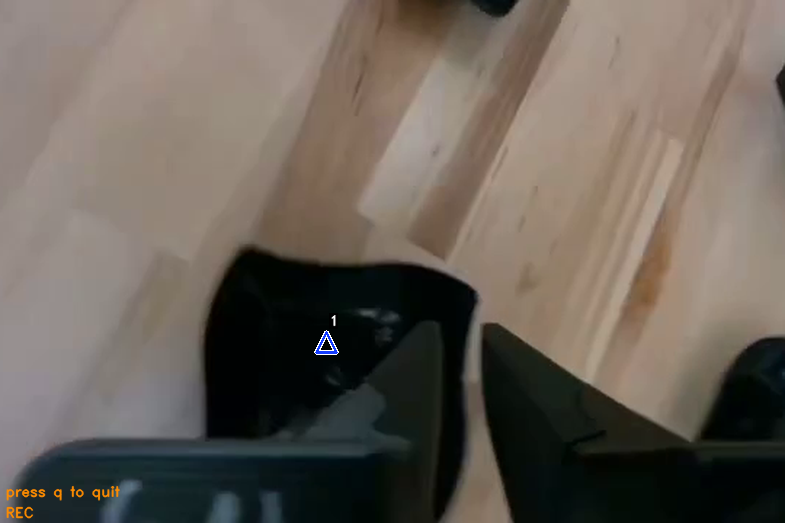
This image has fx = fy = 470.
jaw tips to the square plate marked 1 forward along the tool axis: 6.3 centimeters
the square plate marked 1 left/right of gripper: Left
